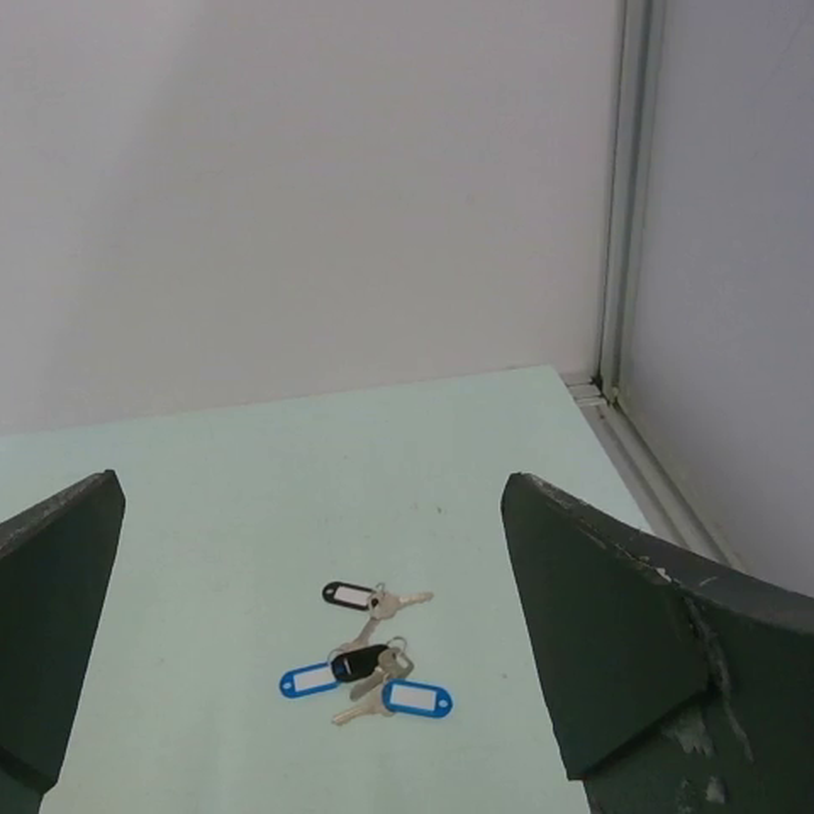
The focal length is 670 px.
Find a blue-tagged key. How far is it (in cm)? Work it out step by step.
Location: (404, 696)
Edges: (384, 693), (451, 705)
Apparent size = √((451 − 384)² + (705 − 693)²) = 68 px
Physical size ≈ 4.6 cm
Distance from the camera = focal length × physical size ÷ apparent size = 670 × 4.6 ÷ 68 = 45.3 cm
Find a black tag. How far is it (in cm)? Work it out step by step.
Location: (355, 665)
Edges: (332, 672), (379, 659)
Apparent size = √((379 − 332)² + (672 − 659)²) = 49 px
Physical size ≈ 3.6 cm
Distance from the camera = focal length × physical size ÷ apparent size = 670 × 3.6 ÷ 49 = 49.2 cm
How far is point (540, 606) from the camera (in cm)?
12.5
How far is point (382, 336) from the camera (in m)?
0.785
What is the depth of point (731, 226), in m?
0.525
